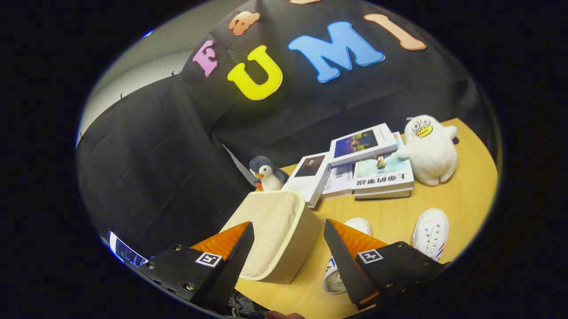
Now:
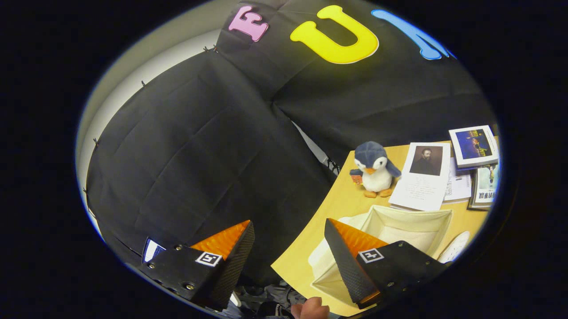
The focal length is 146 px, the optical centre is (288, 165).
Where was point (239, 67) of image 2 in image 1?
[192, 97]
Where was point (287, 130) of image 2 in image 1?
[220, 153]
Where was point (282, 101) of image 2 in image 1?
[219, 130]
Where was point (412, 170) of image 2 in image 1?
[296, 175]
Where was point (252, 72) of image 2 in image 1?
[200, 103]
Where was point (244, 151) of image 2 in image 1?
[185, 169]
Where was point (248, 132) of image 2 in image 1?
[189, 153]
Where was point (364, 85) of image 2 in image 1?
[272, 116]
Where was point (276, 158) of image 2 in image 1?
[209, 176]
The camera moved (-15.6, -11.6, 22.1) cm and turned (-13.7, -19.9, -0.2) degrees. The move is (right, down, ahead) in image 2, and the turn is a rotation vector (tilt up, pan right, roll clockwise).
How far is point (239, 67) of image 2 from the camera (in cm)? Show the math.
Same point in image 1: (192, 97)
Lens distortion: too large to triangulate
Depth by eye ≈ 80.7 cm
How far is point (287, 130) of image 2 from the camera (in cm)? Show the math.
Same point in image 1: (220, 153)
Lens distortion: too large to triangulate
Depth by eye ≈ 100.5 cm
